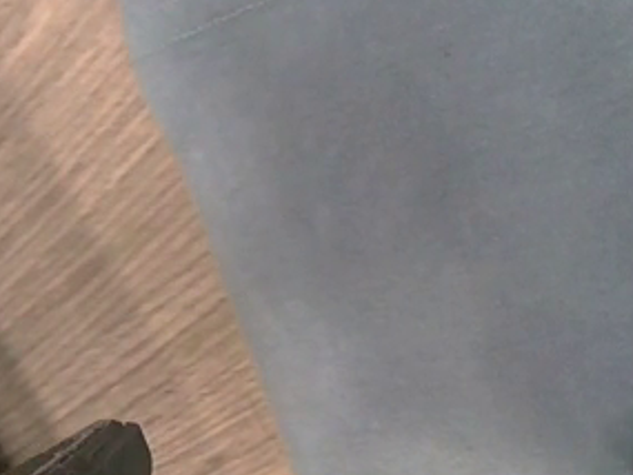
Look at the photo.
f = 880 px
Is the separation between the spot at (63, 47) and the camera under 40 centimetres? Yep
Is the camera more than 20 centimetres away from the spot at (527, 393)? Nope
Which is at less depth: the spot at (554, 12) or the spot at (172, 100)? spot at (554, 12)
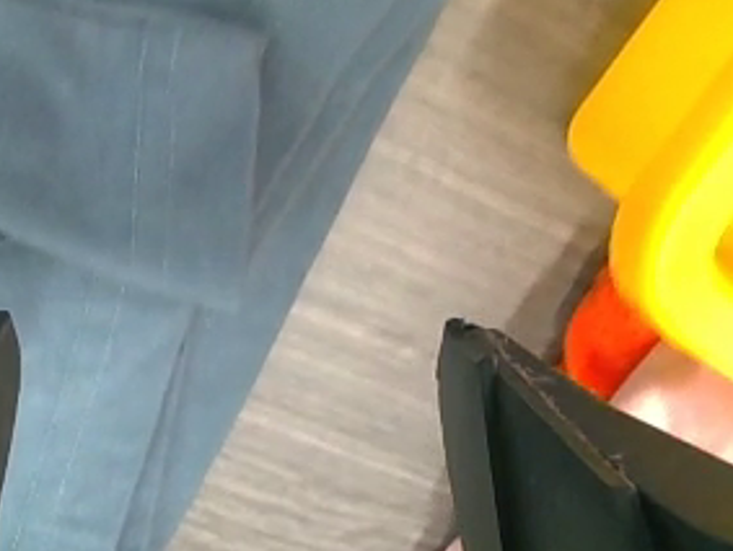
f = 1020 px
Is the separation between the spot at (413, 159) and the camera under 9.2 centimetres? Nope
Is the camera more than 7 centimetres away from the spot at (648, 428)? Yep
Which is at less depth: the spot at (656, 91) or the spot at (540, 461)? spot at (540, 461)
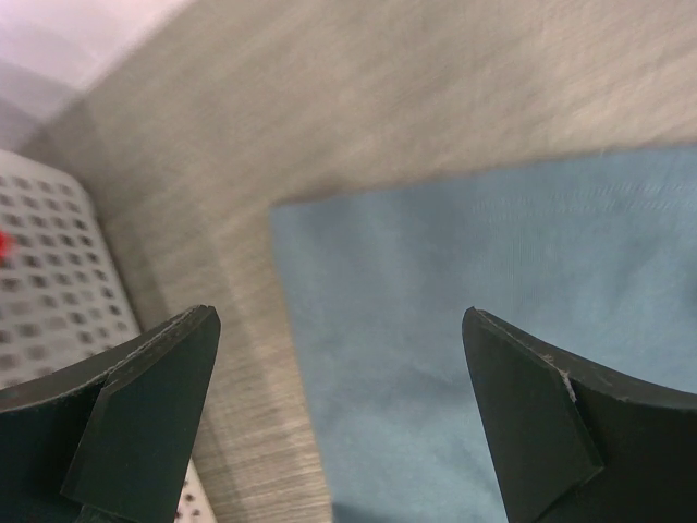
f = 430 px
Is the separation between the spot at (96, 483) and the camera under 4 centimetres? Nope
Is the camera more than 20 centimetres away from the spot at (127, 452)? Nope
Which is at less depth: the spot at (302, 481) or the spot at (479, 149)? spot at (479, 149)
